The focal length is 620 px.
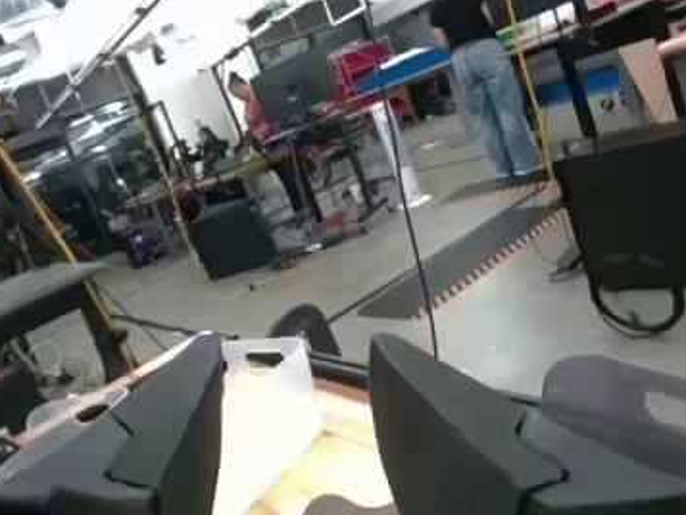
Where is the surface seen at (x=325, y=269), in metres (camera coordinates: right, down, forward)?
(-0.122, 0.077, 3.938)

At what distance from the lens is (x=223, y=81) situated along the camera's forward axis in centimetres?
495.4

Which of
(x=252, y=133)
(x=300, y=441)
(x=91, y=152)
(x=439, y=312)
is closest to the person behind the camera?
(x=300, y=441)

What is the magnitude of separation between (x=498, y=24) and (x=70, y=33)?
130.52 inches

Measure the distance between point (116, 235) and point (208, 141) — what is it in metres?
1.093

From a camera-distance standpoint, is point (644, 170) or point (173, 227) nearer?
point (644, 170)

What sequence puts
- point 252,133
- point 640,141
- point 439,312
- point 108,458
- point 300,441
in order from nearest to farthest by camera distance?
point 108,458, point 300,441, point 640,141, point 439,312, point 252,133

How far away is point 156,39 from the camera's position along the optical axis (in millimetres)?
4919

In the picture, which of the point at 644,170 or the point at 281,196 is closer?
the point at 644,170

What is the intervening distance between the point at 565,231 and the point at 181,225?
9.345 ft

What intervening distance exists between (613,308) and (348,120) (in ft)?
8.332

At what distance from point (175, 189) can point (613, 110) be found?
305.0 centimetres

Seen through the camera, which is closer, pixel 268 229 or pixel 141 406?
pixel 141 406

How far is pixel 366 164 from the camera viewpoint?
16.070ft

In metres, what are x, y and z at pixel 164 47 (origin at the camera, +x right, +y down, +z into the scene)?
(-1.461, -1.724, 4.931)

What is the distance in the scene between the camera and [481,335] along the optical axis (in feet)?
8.281

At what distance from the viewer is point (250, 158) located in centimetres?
442.7

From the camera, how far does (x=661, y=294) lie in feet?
7.891

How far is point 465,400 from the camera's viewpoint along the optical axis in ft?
0.271

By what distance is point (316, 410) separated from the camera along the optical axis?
1.854 feet

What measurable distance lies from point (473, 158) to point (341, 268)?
85.17 inches

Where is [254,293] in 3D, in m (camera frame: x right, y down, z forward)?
(-0.567, 0.224, 3.924)

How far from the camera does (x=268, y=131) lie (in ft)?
14.296
